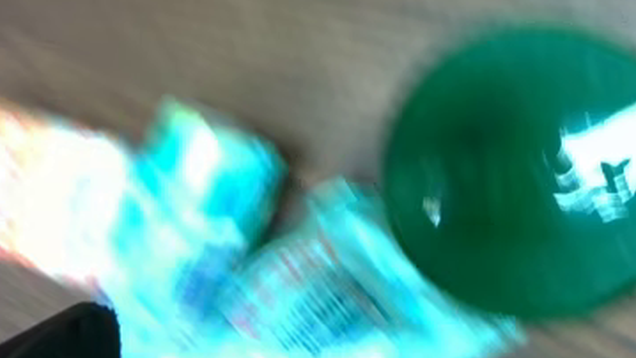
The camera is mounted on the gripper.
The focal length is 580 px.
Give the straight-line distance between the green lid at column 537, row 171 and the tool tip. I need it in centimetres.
approximately 4.5 centimetres

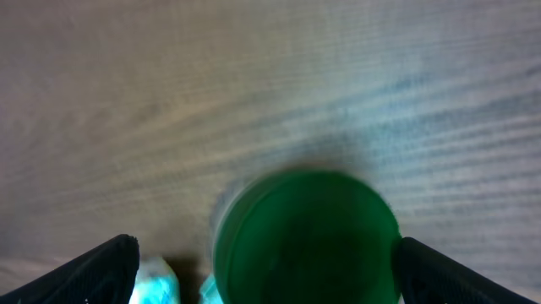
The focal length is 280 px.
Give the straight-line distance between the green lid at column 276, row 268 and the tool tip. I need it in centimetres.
approximately 0.7 centimetres

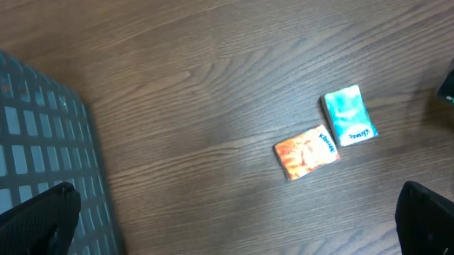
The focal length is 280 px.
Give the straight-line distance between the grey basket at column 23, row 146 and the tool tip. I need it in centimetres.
approximately 24.3 centimetres

